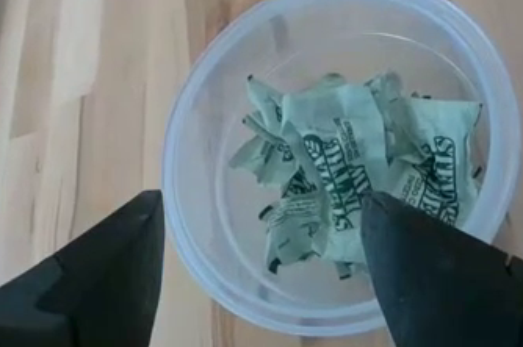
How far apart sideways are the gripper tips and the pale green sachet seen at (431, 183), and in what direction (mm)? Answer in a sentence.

The lateral shift required before the jaws line up with the pale green sachet seen at (431, 183) is 53 mm right.

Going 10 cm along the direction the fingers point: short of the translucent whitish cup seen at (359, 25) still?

no

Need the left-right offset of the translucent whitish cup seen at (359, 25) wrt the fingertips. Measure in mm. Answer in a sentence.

The horizontal offset in the image from the tool tip to the translucent whitish cup seen at (359, 25) is 35 mm right.

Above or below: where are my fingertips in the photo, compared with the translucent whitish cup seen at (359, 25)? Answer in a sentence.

In the photo, the fingertips are below the translucent whitish cup seen at (359, 25).

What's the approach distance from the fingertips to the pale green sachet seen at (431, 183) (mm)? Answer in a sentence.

The forward distance from the fingertips along the gripper's pointing direction to the pale green sachet seen at (431, 183) is 39 mm.

